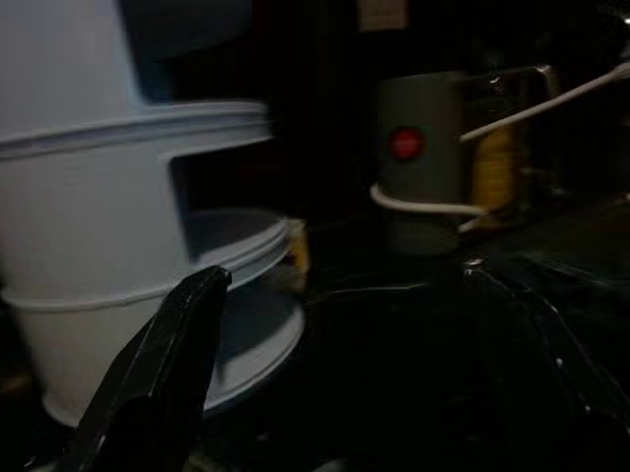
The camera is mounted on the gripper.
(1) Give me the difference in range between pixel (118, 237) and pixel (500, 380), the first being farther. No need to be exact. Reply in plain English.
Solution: Pixel (118, 237) sits 184 millimetres further back.
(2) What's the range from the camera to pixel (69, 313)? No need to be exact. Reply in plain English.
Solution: Close to 283 millimetres.
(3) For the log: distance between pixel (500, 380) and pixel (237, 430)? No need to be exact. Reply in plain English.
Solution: 262 millimetres
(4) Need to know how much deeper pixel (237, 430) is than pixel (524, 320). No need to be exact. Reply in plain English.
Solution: 220 millimetres farther.
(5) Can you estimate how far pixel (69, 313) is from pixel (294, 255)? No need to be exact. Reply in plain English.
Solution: They're about 263 millimetres apart.
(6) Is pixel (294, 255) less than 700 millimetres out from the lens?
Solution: yes
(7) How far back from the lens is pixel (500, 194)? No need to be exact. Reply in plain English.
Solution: Somewhere near 669 millimetres.
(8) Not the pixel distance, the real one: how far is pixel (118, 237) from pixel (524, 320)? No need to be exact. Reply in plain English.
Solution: Roughly 259 millimetres.
